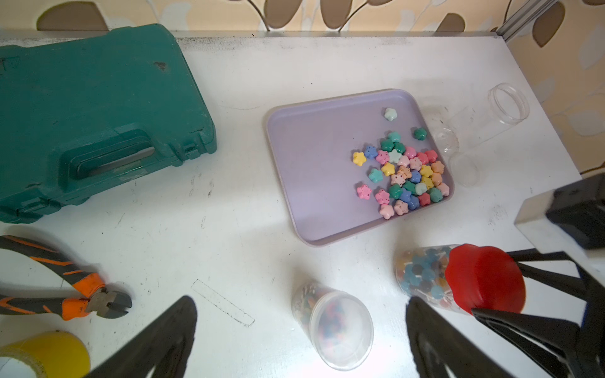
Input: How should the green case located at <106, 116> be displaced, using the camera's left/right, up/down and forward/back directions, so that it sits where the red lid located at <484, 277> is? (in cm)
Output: right by 40.7, down by 16.0, back by 4.9
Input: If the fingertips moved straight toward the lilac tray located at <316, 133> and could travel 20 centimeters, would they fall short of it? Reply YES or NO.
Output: YES
